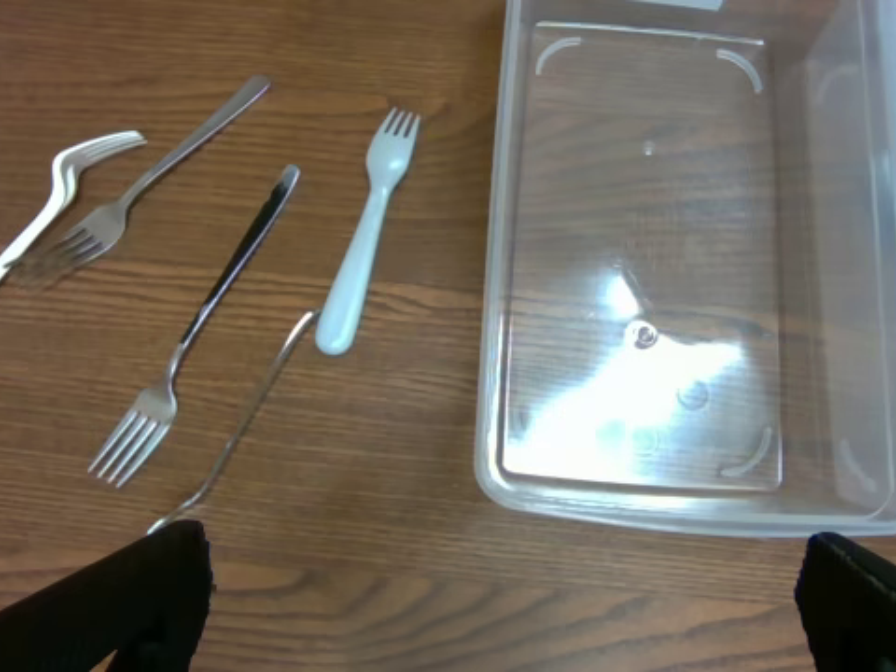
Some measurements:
the white plastic fork at (391, 148) distance (gripper tips) = 32.0 centimeters
the pale utensil at (88, 152) lateral side relative to the gripper = left
wrist frame vert delta from the tool axis to the pale utensil at (88, 152) = 1.4 centimeters up
fingertips to the pale utensil at (88, 152) along approach axis = 30.2 centimeters
